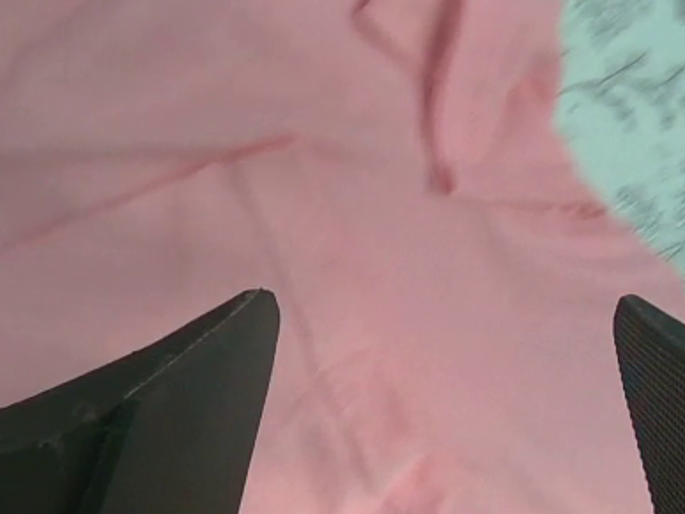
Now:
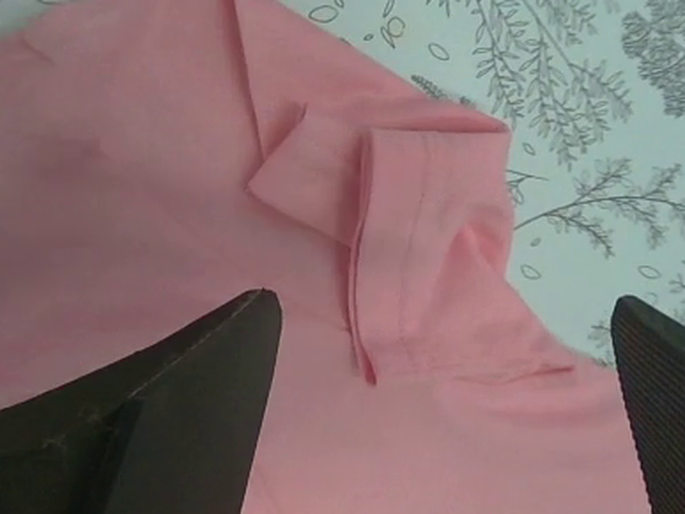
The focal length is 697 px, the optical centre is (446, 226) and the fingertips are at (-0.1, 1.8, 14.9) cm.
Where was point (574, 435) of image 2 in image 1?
[602, 277]
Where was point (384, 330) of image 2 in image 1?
[458, 154]
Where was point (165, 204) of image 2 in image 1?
[296, 17]
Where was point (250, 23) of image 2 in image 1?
out of view
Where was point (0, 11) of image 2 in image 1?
out of view
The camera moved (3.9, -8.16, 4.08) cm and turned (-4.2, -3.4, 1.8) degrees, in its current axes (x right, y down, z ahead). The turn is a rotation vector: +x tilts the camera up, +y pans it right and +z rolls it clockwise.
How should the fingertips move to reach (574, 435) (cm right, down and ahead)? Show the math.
Same point in image 1: (602, 277)
Lens distortion: small
Without the rotation = (602, 277) rotated by (4.2, 3.4, -1.8) degrees = (646, 221)
Parallax in y = 221 - 435 = -214 px
Pixels from centre = 221 - 226 = -5 px
Depth = (focal length * move down - pixels from centre * move ahead) / parallax = (697 * (-8.16) - (-5) * 4.08) / (-214) = (-5687.52 - (-20.4)) / (-214) = -5667.12 / (-214) = 26.5 cm
Right of the camera = (x - centre x) * depth / focal length = (574 - 446) * 26.5 / 697 = 4.9 cm
Down from the camera = (y - centre y) * depth / focal length = (435 - 226) * 26.5 / 697 = 7.9 cm
Offset = (right, down, depth) - fingertips = (4.9, 7.9, 26.5) - (-0.1, 1.8, 14.9) = (5.0, 6.1, 11.6) cm
Between the fingers? no
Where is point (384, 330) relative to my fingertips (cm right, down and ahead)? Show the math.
Same point in image 1: (458, 154)
Lens distortion: small
Without the rotation = (458, 154) rotated by (4.2, 3.4, -1.8) degrees = (497, 101)
Parallax in y = 101 - 330 = -229 px
Pixels from centre = 101 - 226 = -125 px
Depth = (focal length * move down - pixels from centre * move ahead) / parallax = (697 * (-8.16) - (-125) * 4.08) / (-229) = (-5687.52 - (-510)) / (-229) = -5177.52 / (-229) = 22.6 cm
Right of the camera = (x - centre x) * depth / focal length = (384 - 446) * 22.6 / 697 = -2.0 cm
Down from the camera = (y - centre y) * depth / focal length = (330 - 226) * 22.6 / 697 = 3.4 cm
Offset = (right, down, depth) - fingertips = (-2.0, 3.4, 22.6) - (-0.1, 1.8, 14.9) = (-1.9, 1.6, 7.7) cm
Between the fingers? no
